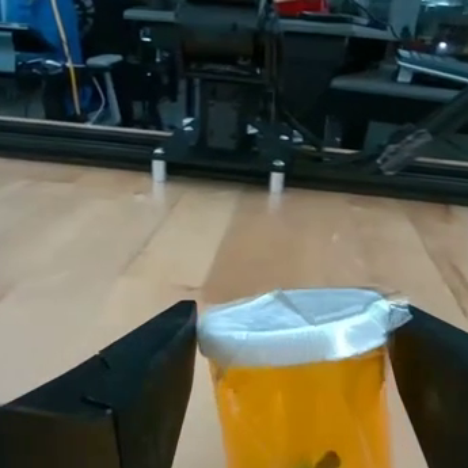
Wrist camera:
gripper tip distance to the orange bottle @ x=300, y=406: 22 mm.
